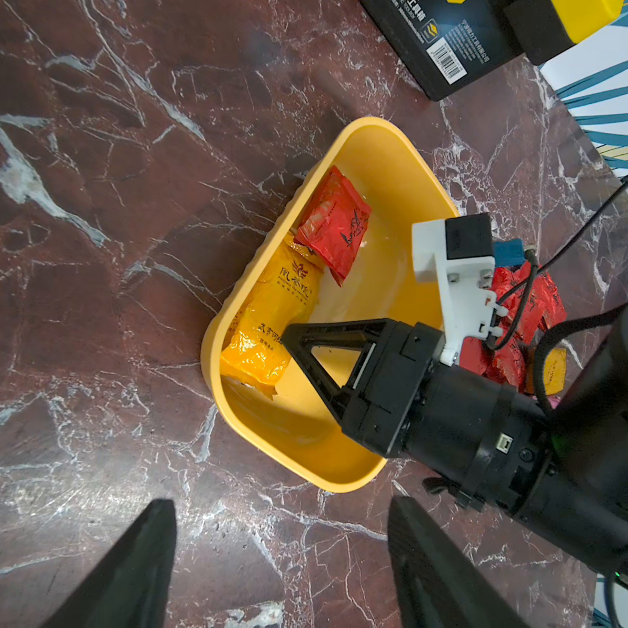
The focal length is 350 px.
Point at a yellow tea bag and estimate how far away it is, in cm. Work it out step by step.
Position in the image: (280, 302)
Edge pixels: (241, 382), (304, 246)
Apparent size = √((304 − 241)² + (382 − 246)²) = 150 px
Actual size ≈ 10.8 cm
Depth = focal length × actual size / apparent size = 350 × 10.8 / 150 = 25.2 cm
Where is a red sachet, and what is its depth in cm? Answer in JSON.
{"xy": [336, 223], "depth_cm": 28.2}
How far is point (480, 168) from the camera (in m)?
0.435
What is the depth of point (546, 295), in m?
0.458
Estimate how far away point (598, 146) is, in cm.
63.0
